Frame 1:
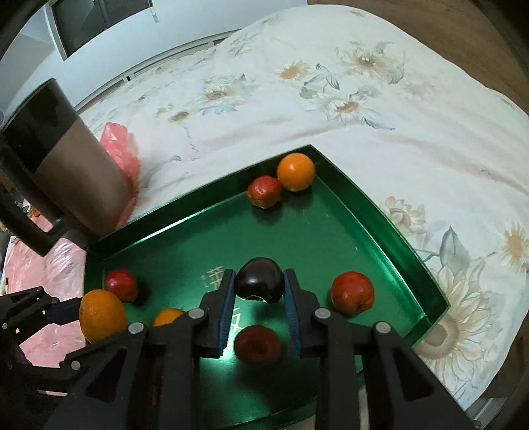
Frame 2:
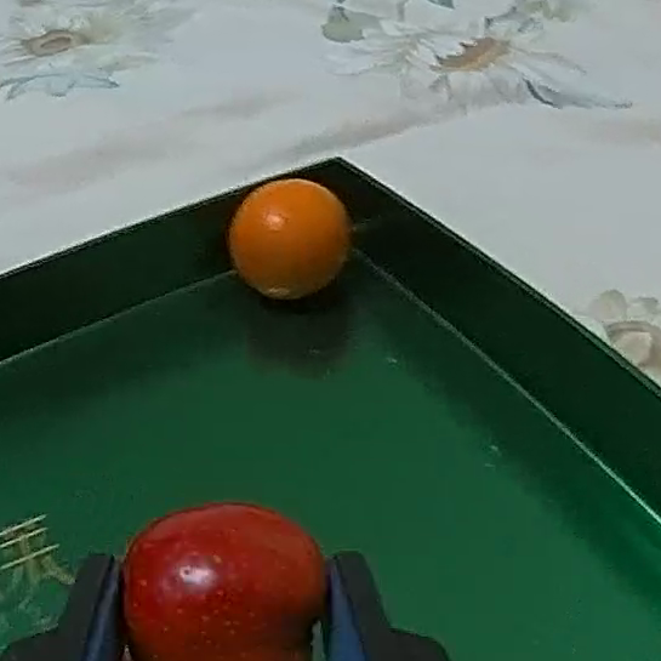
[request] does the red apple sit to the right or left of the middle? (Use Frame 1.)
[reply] left
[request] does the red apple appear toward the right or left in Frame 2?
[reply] left
